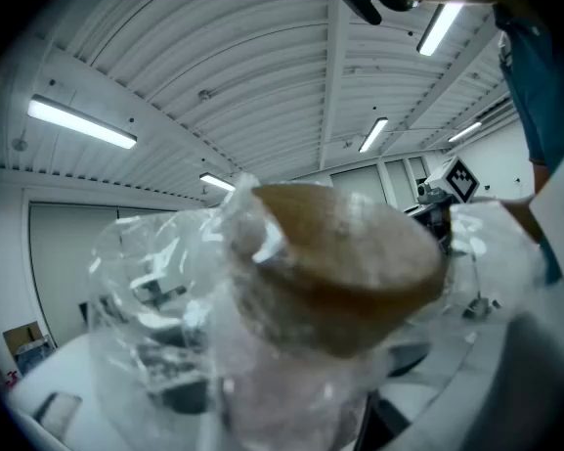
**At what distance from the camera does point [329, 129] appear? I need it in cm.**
220.8 centimetres

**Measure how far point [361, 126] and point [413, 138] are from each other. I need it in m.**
2.255 metres

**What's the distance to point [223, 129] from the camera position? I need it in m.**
1.876 metres

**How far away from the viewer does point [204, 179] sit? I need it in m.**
2.406 metres

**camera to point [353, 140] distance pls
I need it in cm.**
260.5 centimetres

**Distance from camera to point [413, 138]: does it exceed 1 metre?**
yes

